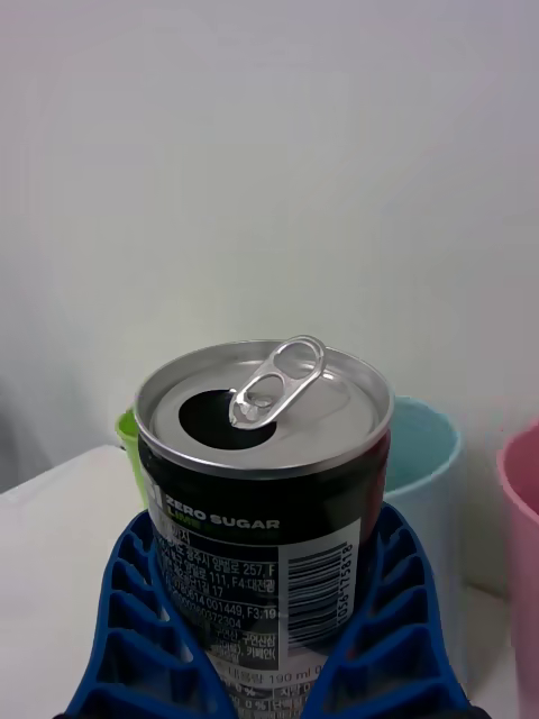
[request] I need the depth offset of the point at (109, 340) relative to the point at (313, 19), please. (Unit: centimeters) Just the number.
[reply] 43.9
[request] how much further back is the point at (54, 343) compared to the point at (29, 202)
(Unit: centimeters) Just the number.
[reply] 15.1
[request] Now find how far the point at (36, 528) is from the point at (313, 19). (Unit: centimeters) Just the number.
[reply] 76.8
[request] Measure the straight-line distance from the point at (54, 343) to the point at (82, 540). (Unit: centimeters) Just the number.
[reply] 48.7
[request] camera to the point at (65, 540) distance pls
(Unit: centimeters) Just the number.
[reply] 65.6
[request] How far is the point at (65, 540) away from the point at (109, 340)? (Unit: centimeters) Just the number.
[reply] 33.8
